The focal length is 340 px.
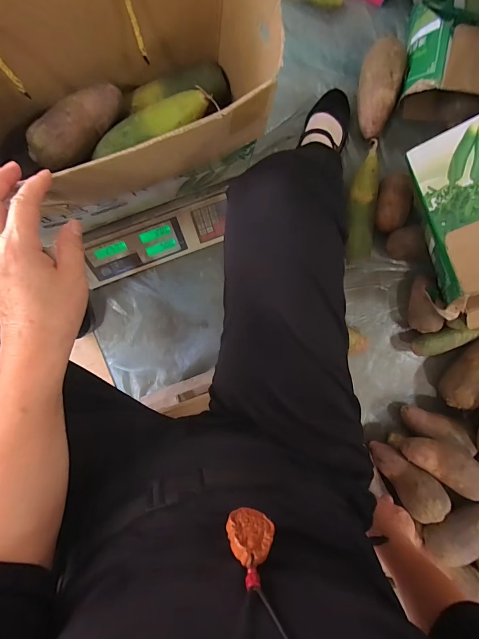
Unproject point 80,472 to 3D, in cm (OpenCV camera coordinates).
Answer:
(-16.6, 16.0, 35.5)

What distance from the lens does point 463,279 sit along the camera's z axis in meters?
0.486

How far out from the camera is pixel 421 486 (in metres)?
0.646

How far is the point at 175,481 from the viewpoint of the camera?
306 mm

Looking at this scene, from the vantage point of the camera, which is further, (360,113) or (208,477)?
(360,113)

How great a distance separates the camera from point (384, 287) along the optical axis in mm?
745

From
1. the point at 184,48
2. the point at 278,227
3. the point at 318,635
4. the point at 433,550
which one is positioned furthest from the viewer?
the point at 433,550

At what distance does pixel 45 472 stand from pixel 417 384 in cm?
73.4

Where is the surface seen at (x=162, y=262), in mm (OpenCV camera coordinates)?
(-150, -112, 665)

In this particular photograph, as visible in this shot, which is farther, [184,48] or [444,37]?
[444,37]

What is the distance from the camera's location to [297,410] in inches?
13.30

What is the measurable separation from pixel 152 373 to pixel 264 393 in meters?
0.400

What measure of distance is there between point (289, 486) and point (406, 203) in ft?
1.914

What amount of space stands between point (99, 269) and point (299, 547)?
543 millimetres

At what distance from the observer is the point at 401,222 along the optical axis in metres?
0.655

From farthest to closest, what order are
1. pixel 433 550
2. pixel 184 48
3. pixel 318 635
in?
pixel 433 550, pixel 184 48, pixel 318 635

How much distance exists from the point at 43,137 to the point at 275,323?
38.3 centimetres

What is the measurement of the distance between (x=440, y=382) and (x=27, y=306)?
0.789 meters

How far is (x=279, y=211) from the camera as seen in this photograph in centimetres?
28.7

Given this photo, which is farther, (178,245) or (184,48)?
(178,245)

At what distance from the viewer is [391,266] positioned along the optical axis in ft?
2.434

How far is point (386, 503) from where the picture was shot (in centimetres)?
57.9

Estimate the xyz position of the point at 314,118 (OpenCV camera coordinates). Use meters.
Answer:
(0.140, -0.376, 0.634)
